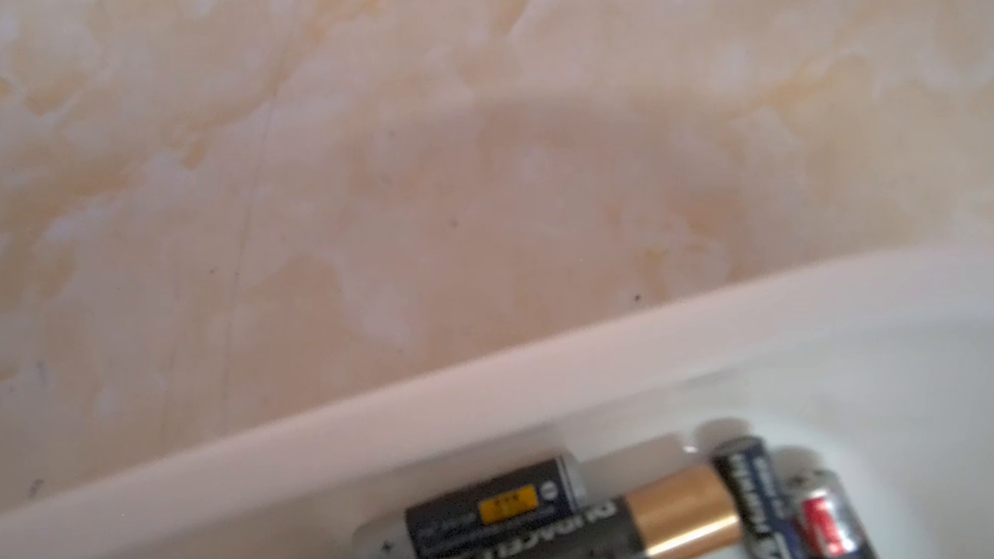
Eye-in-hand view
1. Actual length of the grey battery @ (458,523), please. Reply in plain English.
End to end, the grey battery @ (458,523) spans about 4 centimeters.
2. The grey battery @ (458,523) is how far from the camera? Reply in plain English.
Along the camera's viewing axis, the grey battery @ (458,523) is 9 centimeters out.
